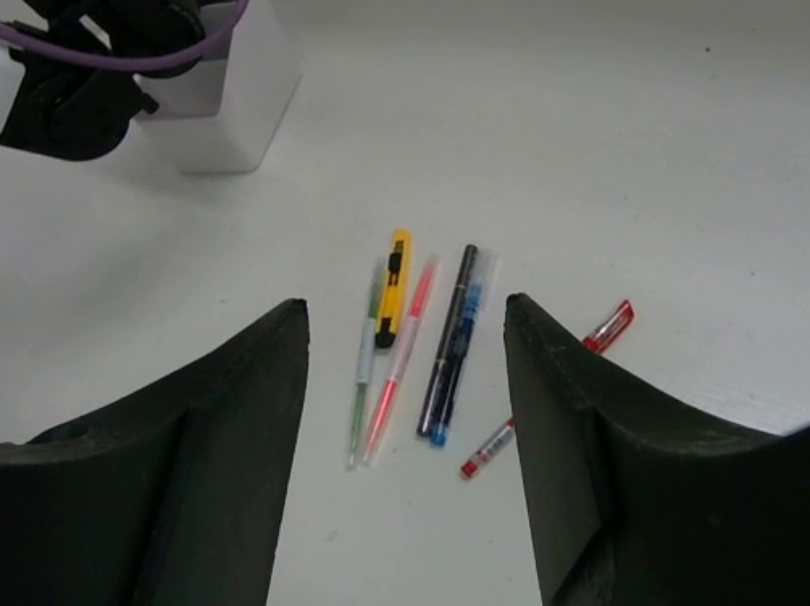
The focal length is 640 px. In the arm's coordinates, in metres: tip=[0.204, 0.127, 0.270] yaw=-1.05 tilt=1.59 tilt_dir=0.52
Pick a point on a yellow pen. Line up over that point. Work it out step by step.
Yellow pen: at (399, 263)
Where the gripper would land: (536, 567)
Gap right in the image ≈ -0.076 m
Gap up in the image ≈ 0.205 m
Image right, in the arm's axes = (cos(yaw), sin(yaw)) = (cos(-1.05), sin(-1.05)) = (0.498, -0.867)
Image up, in the arm's axes = (-sin(yaw), cos(yaw)) = (0.867, 0.498)
Move = gap right * image right + gap up * image up = -0.076 * (0.498, -0.867) + 0.205 * (0.867, 0.498) = (0.140, 0.168) m
Goal = tip + move = (0.204, 0.127) + (0.140, 0.168) = (0.344, 0.295) m
Length of the move = sqrt(0.140^2 + 0.168^2) = 0.219 m
Lined up before moving (within 0.02 m)? 0.219 >= 0.02, so no
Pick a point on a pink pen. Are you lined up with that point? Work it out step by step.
Pink pen: at (410, 327)
Where the gripper would land: (536, 567)
Gap right in the image ≈ -0.068 m
Gap up in the image ≈ 0.152 m
Image right, in the arm's axes = (cos(yaw), sin(yaw)) = (cos(-1.05), sin(-1.05)) = (0.498, -0.867)
Image up, in the arm's axes = (-sin(yaw), cos(yaw)) = (0.867, 0.498)
Move = gap right * image right + gap up * image up = -0.068 * (0.498, -0.867) + 0.152 * (0.867, 0.498) = (0.098, 0.135) m
Goal = tip + move = (0.204, 0.127) + (0.098, 0.135) = (0.302, 0.262) m
Length of the move = sqrt(0.098^2 + 0.135^2) = 0.167 m
Lined up (within 0.02 m)? 0.167 >= 0.02, so no
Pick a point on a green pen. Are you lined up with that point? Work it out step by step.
Green pen: at (363, 374)
Where the gripper would land: (536, 567)
Gap right in the image ≈ -0.100 m
Gap up in the image ≈ 0.121 m
Image right, in the arm's axes = (cos(yaw), sin(yaw)) = (cos(-1.05), sin(-1.05)) = (0.498, -0.867)
Image up, in the arm's axes = (-sin(yaw), cos(yaw)) = (0.867, 0.498)
Move = gap right * image right + gap up * image up = -0.100 * (0.498, -0.867) + 0.121 * (0.867, 0.498) = (0.055, 0.147) m
Goal = tip + move = (0.204, 0.127) + (0.055, 0.147) = (0.259, 0.274) m
Length of the move = sqrt(0.055^2 + 0.147^2) = 0.157 m
Lined up (within 0.02 m)? 0.157 >= 0.02, so no
